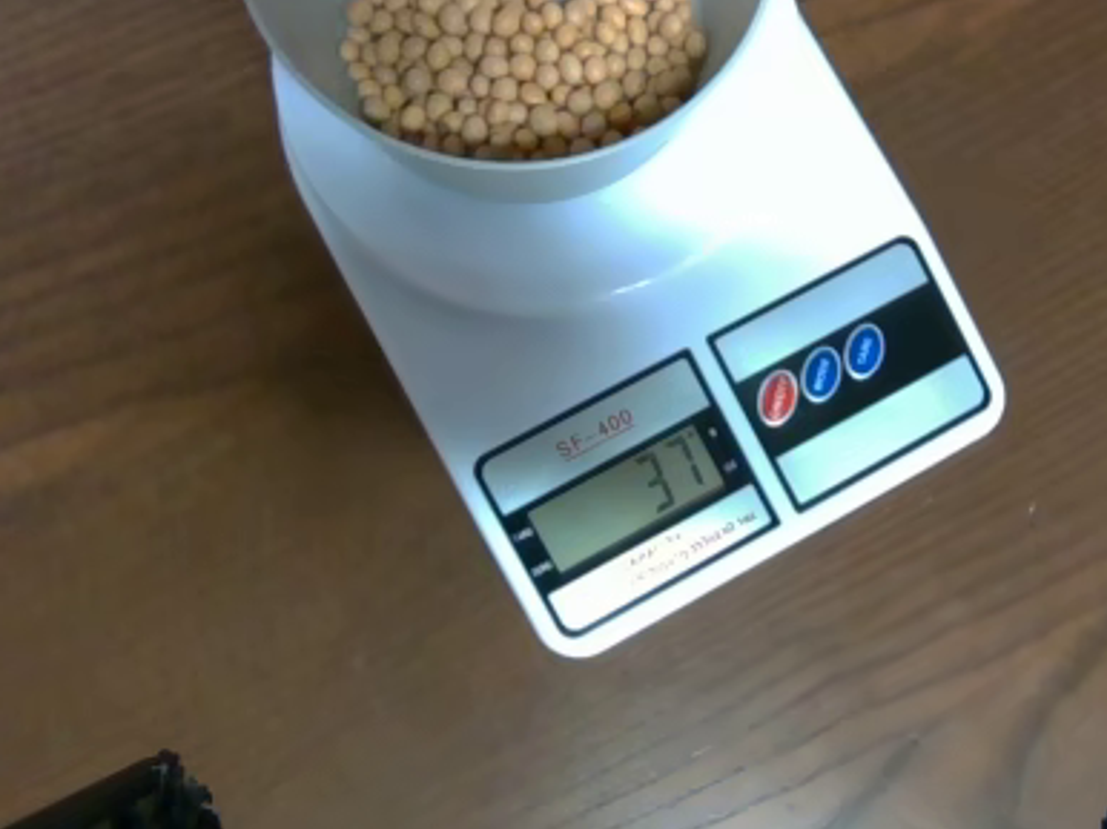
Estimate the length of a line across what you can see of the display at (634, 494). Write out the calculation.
Actual size ≈ 5.1 cm
Edge pixels: (544, 540), (710, 456)
Apparent size = √((710 - 544)² + (540 - 456)²) = 186 px
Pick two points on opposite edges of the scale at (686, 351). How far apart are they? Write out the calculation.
Actual size ≈ 15.0 cm
Edge pixels: (380, 339), (843, 92)
Apparent size = √((843 - 380)² + (339 - 92)²) = 525 px
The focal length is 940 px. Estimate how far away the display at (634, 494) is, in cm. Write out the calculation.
Depth = focal length · actual size / apparent size = 940 · 5.1 / 186 = 25.8 cm
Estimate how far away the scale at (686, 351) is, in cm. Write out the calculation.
Depth = focal length · actual size / apparent size = 940 · 15.0 / 525 = 26.9 cm
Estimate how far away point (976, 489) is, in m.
0.283
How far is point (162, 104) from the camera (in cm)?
27.6
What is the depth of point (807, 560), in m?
0.276
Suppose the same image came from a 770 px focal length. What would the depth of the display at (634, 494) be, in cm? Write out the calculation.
Depth = focal length · actual size / apparent size = 770 · 5.1 / 186 = 21.1 cm
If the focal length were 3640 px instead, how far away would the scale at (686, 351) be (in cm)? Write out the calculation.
Depth = focal length · actual size / apparent size = 3640 · 15.0 / 525 = 104.0 cm
